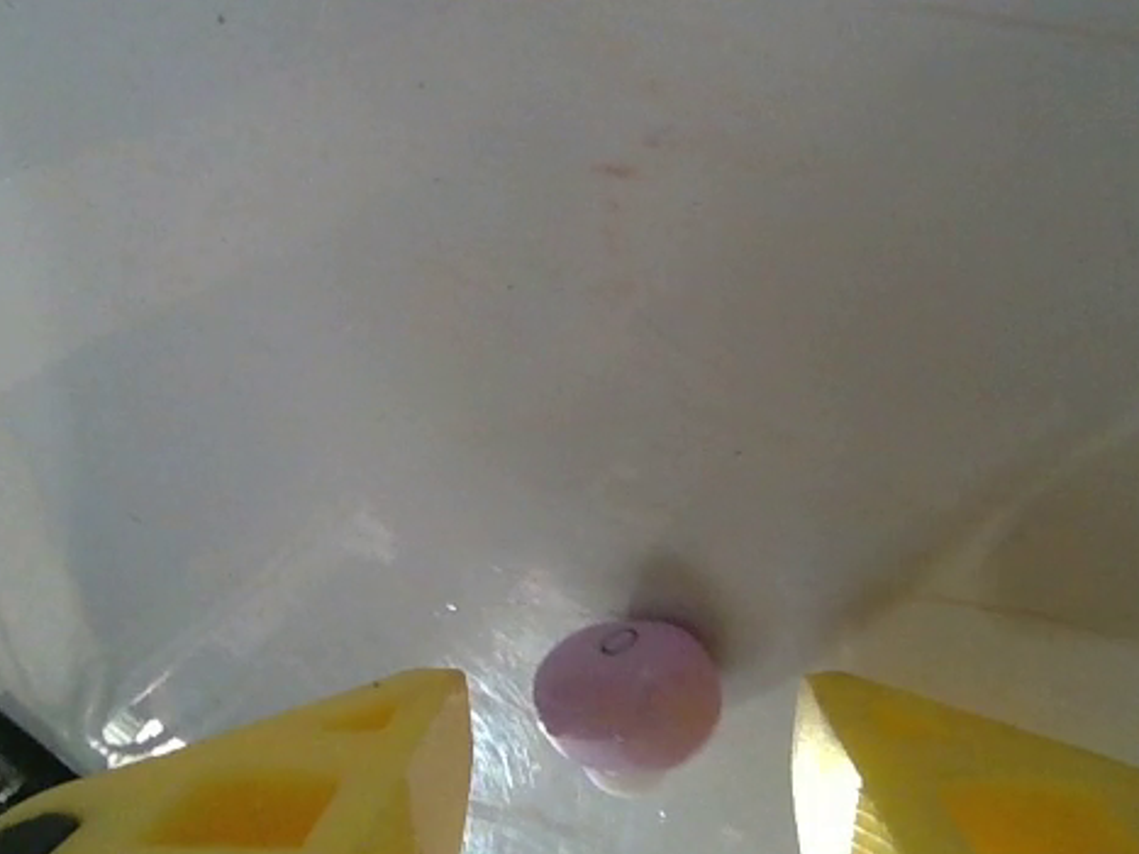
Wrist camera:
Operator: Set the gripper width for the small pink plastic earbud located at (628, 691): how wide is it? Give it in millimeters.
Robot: 18
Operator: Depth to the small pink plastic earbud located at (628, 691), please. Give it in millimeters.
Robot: 95
